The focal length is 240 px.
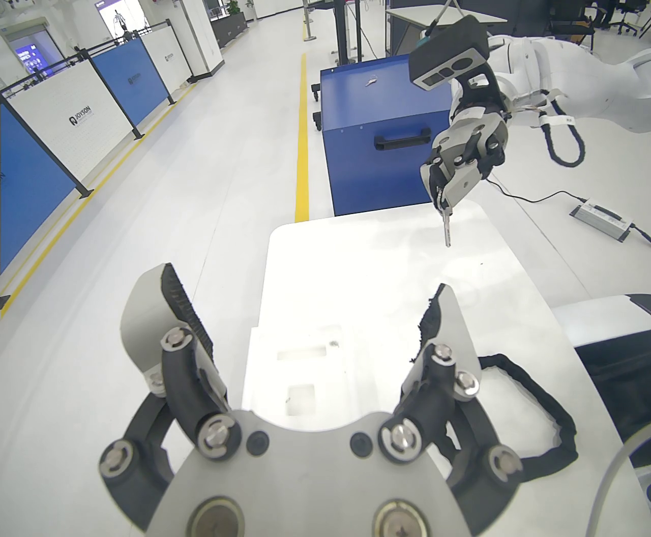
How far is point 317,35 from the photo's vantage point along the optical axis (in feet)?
17.36

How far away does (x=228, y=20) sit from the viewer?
16.787 ft

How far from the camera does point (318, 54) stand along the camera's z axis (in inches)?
171.54

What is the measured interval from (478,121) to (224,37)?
7.56m

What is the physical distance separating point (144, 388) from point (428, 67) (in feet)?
4.92

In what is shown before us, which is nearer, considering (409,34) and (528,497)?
(528,497)

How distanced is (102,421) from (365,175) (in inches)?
60.75

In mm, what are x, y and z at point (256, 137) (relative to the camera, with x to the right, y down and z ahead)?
(-615, -1513, 2667)

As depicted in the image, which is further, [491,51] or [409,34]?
[409,34]

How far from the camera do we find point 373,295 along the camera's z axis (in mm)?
548

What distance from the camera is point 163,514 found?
0.05 m

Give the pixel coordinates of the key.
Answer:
[446, 231]

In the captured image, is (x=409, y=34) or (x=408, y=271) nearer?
(x=408, y=271)

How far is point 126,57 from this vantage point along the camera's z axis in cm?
321.9

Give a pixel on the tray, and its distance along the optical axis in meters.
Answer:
[263,367], 0.452 meters

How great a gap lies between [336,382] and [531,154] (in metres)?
2.28

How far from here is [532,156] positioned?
5.476 ft

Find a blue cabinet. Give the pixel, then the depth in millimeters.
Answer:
(377,168), 687 millimeters

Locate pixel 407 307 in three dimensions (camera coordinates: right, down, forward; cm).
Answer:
(20.4, 7.2, 51.3)

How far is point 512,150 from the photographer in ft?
5.74
